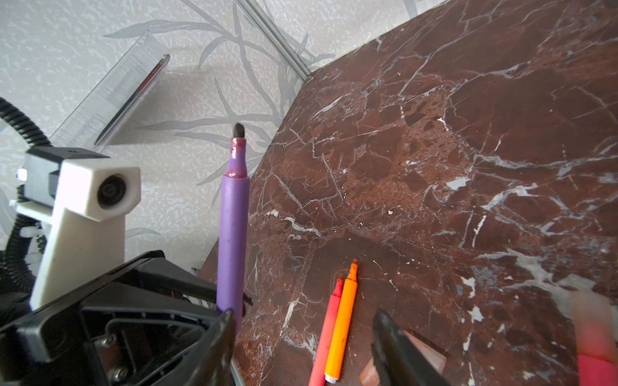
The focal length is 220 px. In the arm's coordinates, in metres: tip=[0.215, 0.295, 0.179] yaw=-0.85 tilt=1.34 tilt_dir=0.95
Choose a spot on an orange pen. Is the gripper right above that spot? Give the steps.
Orange pen: pixel (346, 304)
Spot straight below the gripper: (437, 367)
Offset right in the picture: about -0.071 m
Offset up in the picture: about 0.061 m
Picture right, in the arm's axes = (cos(yaw), sin(yaw)) = (cos(-0.85), sin(-0.85)) = (0.660, -0.751)
Picture up, in the arm's axes = (-sin(yaw), cos(yaw)) = (0.751, 0.660)
Move = offset right * picture right + offset up * picture up = -0.071 * (0.660, -0.751) + 0.061 * (0.751, 0.660) = (-0.001, 0.094) m
Goal = tip + move = (0.215, 0.295) + (-0.001, 0.094) = (0.214, 0.389) m
Distance to move = sqrt((-0.001)^2 + 0.094^2) = 0.094 m
Lined up (within 0.02 m)? 0.094 >= 0.02, so no
